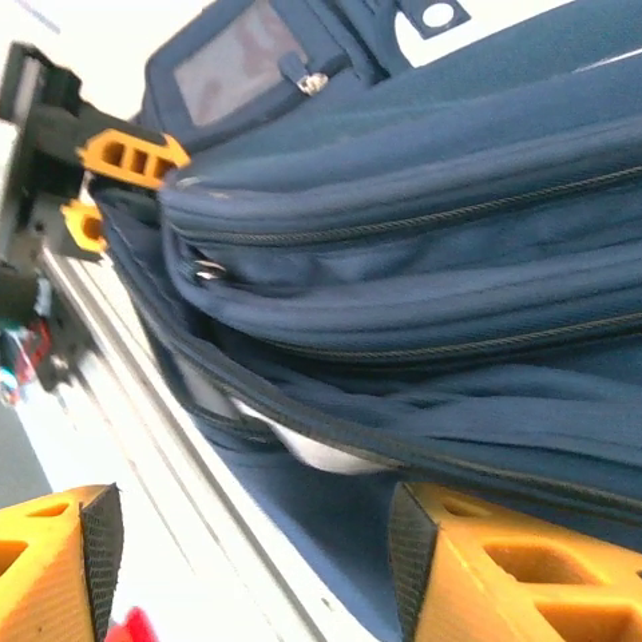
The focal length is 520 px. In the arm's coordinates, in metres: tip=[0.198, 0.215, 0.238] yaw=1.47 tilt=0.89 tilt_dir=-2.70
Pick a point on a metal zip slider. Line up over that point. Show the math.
Metal zip slider: pixel (310, 83)
Spot straight below the gripper: (491, 482)
Offset right in the image ≈ -0.060 m
Offset up in the image ≈ 0.225 m
Image right, in the arm's axes = (cos(yaw), sin(yaw)) = (cos(1.47), sin(1.47)) = (0.101, 0.995)
Image up, in the arm's axes = (-sin(yaw), cos(yaw)) = (-0.995, 0.101)
Move = offset right * image right + offset up * image up = -0.060 * (0.101, 0.995) + 0.225 * (-0.995, 0.101) = (-0.230, -0.037) m
Target = tip + move = (0.198, 0.215) + (-0.230, -0.037) = (-0.032, 0.178) m
Length of the move = sqrt((-0.230)^2 + (-0.037)^2) = 0.233 m
Lined up to begin with (within 0.02 m)? 0.233 >= 0.02, so no
